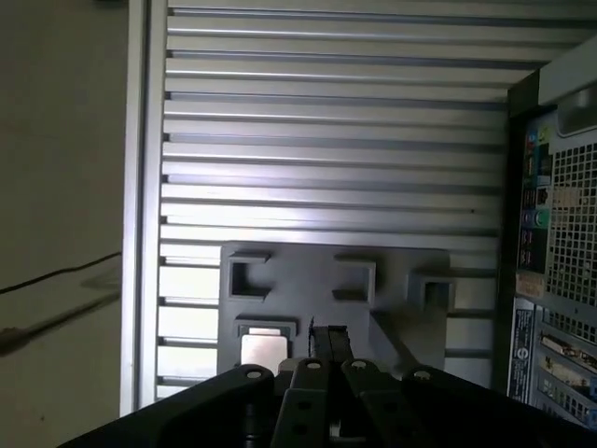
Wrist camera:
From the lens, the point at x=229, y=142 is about 0.35 m away.
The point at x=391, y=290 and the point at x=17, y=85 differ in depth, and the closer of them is the point at x=391, y=290.
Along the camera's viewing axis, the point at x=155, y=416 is 0.09 m out.
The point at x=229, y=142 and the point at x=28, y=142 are 1.21 m apart.
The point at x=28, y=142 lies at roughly 1.21 m from the camera.
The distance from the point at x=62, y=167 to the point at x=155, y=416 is 1.37 m.
